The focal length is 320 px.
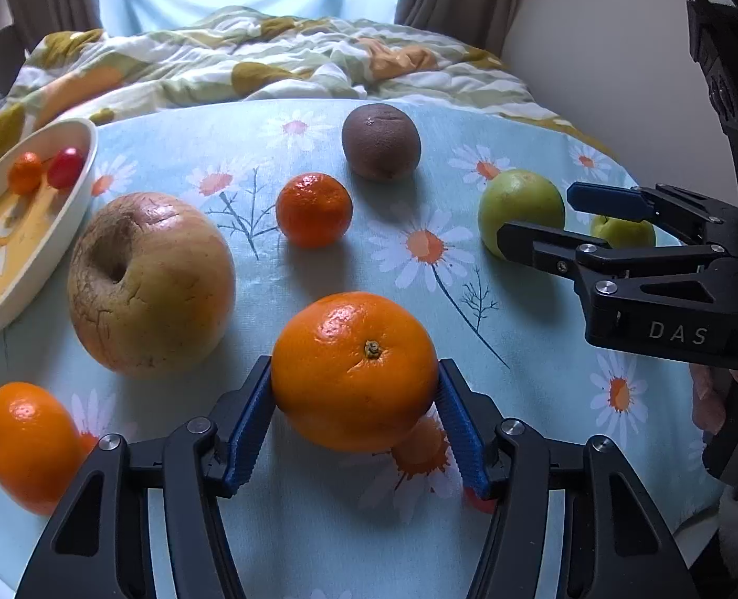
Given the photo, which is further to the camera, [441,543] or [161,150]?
[161,150]

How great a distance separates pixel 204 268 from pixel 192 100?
62.7 cm

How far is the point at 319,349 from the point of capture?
0.094 meters

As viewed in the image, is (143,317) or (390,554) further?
(390,554)

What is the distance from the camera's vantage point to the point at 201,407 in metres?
0.120

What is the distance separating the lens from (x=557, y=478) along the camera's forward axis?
63mm

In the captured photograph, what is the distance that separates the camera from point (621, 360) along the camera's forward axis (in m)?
0.161

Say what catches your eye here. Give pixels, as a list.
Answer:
- small orange fruit (23, 171)

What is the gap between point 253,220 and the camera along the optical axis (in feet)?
0.548

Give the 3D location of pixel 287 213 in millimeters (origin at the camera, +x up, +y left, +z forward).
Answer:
(39, 37, 142)

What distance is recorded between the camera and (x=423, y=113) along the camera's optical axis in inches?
9.60

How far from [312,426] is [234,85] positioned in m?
0.656

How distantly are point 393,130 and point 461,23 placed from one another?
1.321 meters

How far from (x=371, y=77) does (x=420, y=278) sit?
650mm

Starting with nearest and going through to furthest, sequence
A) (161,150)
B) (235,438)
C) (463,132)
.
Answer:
(235,438) → (161,150) → (463,132)

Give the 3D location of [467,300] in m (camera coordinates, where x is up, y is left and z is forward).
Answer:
(-0.001, -0.051, 0.164)

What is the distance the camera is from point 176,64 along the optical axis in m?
0.532

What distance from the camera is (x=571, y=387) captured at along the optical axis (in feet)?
0.487
